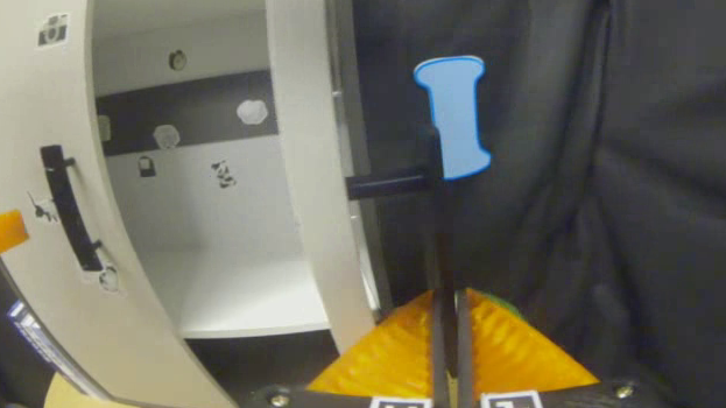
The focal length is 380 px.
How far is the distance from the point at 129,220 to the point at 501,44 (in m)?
0.912

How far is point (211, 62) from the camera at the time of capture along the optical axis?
54.7cm

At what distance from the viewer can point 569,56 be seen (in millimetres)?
742

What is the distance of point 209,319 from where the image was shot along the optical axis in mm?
465

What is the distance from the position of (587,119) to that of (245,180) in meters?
0.844

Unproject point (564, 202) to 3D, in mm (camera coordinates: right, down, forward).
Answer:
(561, 11, 945)

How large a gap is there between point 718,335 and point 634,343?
0.353 m

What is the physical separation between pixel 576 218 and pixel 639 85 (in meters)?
0.489

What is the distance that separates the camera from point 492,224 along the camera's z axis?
90.8cm

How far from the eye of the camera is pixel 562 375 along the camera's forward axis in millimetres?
80

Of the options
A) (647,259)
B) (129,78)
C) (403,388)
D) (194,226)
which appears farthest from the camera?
(647,259)

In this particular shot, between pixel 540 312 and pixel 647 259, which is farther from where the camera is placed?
pixel 540 312

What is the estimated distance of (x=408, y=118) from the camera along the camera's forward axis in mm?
778

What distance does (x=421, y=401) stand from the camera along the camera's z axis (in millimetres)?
77

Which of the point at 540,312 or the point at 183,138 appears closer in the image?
the point at 183,138

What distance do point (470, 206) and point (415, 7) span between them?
1.792 feet

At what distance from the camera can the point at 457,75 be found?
0.748m

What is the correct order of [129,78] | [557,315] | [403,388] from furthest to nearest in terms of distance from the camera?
[557,315]
[129,78]
[403,388]

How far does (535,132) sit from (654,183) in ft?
1.157

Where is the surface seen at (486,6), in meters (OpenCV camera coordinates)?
(0.273, -0.515, 0.715)

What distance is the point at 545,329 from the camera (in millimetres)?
1147

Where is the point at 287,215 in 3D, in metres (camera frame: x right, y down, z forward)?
(-0.137, 0.025, 0.666)

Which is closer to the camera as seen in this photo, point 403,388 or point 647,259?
point 403,388
